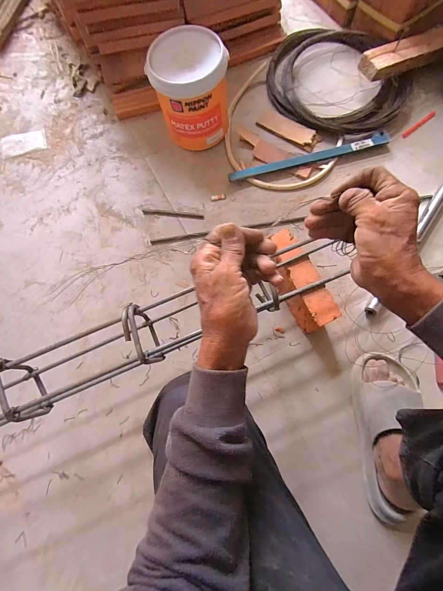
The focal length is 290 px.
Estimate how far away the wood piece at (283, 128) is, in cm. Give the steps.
Edges: (259, 115), (315, 143)
Real span ≈ 15.2 cm
Apparent span = √((315 − 259)² + (143 − 115)²) = 63 px
Distance = focal length × real span ÷ apparent span = 290 × 15.2 ÷ 63 = 70.0 cm
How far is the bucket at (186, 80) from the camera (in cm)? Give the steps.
Edges: (187, 25), (187, 150)
Real span ≈ 27.4 cm
Apparent span = 150 − 25 = 125 px
Distance = focal length × real span ÷ apparent span = 290 × 27.4 ÷ 125 = 63.6 cm
